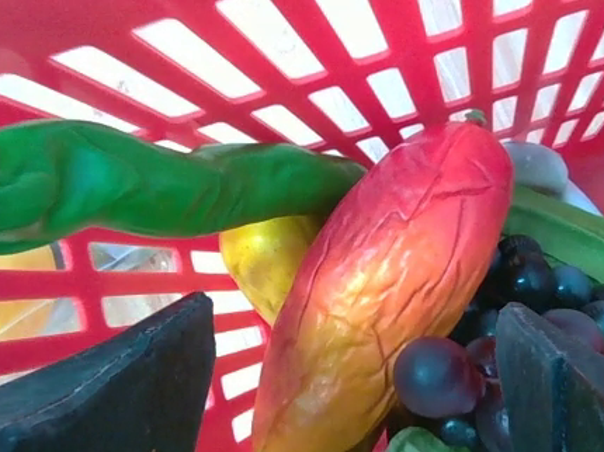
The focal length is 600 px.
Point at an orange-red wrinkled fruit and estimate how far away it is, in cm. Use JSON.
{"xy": [394, 268], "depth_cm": 15.2}
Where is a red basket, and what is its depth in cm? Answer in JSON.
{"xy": [583, 20], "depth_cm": 14.1}
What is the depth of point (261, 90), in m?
0.137
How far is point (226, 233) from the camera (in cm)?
19.7
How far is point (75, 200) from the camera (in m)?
0.106
